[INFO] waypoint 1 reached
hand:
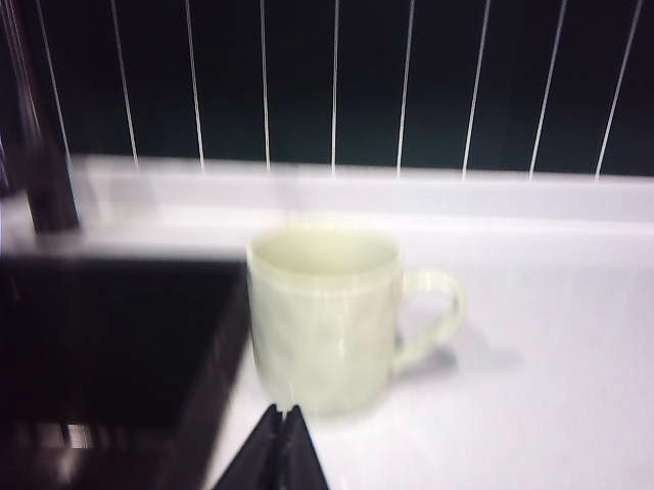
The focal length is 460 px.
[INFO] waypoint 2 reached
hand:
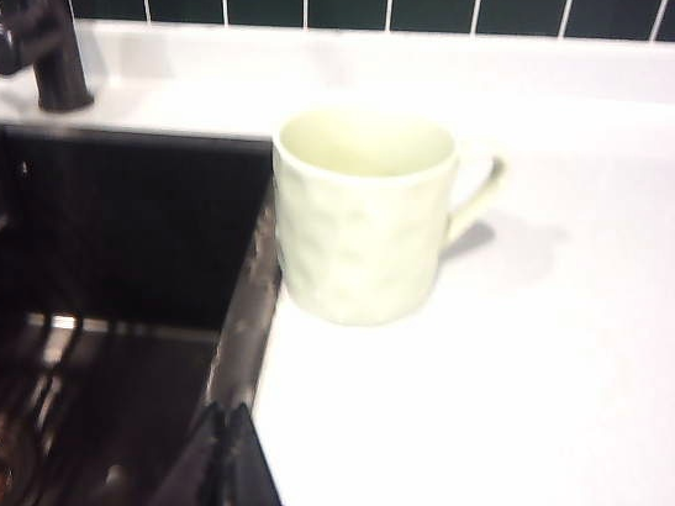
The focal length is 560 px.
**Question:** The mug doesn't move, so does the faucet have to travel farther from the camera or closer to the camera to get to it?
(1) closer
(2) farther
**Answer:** (1)

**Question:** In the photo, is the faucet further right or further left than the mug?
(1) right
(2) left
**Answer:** (2)

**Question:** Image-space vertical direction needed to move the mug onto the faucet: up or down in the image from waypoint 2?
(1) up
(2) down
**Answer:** (1)

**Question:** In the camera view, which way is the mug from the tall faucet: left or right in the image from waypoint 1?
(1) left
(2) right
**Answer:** (2)

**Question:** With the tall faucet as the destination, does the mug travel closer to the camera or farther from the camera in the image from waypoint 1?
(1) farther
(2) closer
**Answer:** (1)

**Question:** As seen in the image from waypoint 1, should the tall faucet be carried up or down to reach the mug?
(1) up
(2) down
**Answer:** (2)

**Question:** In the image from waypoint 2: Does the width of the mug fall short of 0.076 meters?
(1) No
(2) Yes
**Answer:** (1)

